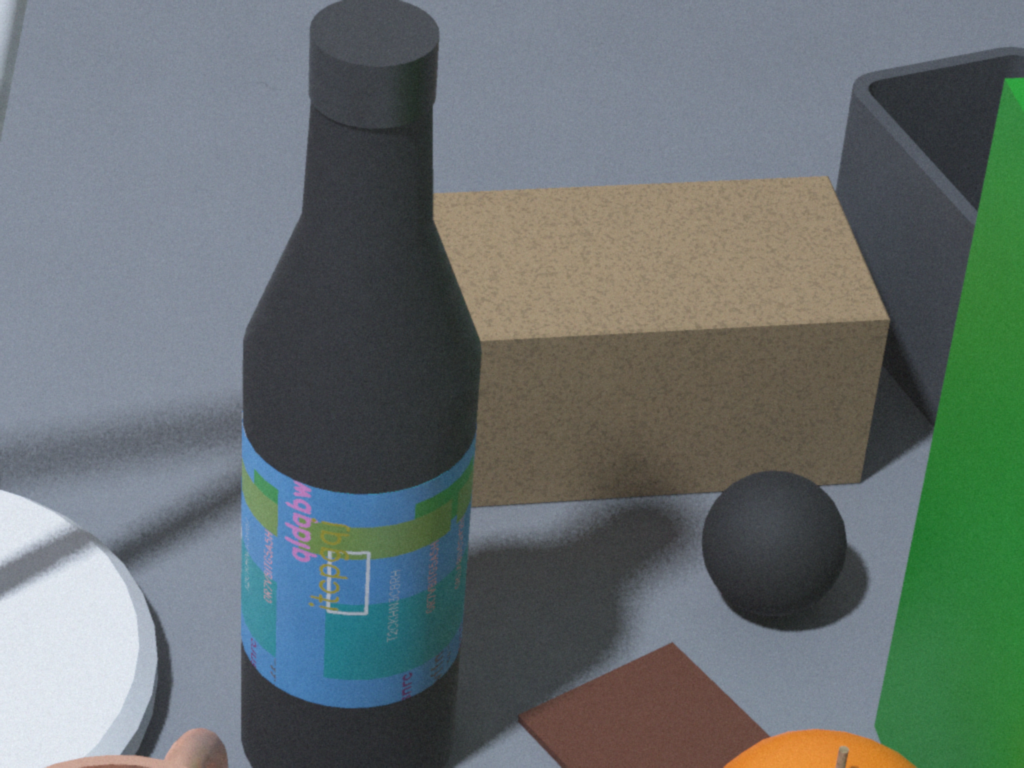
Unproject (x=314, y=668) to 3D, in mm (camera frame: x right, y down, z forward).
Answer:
(-52, 74, 755)

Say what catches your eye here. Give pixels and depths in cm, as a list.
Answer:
- ball (774, 543): 83.0 cm
- box (664, 336): 85.6 cm

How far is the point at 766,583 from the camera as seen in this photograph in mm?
833

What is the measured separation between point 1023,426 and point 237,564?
0.886 feet

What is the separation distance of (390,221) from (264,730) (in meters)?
0.170

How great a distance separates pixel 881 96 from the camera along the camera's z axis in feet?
3.109

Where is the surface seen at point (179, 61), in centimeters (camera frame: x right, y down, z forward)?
(-12.4, -12.0, 107.2)

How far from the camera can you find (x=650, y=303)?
864mm

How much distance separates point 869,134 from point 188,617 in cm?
27.2

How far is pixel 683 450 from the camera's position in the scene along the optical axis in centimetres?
88.6

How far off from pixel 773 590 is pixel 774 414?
0.231ft

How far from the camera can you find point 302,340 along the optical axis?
2.290ft

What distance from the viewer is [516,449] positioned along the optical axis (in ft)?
2.871

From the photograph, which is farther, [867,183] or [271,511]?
[867,183]

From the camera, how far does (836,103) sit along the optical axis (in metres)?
1.077

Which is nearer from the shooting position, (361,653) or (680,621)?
(361,653)

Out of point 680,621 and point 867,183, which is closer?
point 680,621

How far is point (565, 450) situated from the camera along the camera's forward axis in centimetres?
87.8
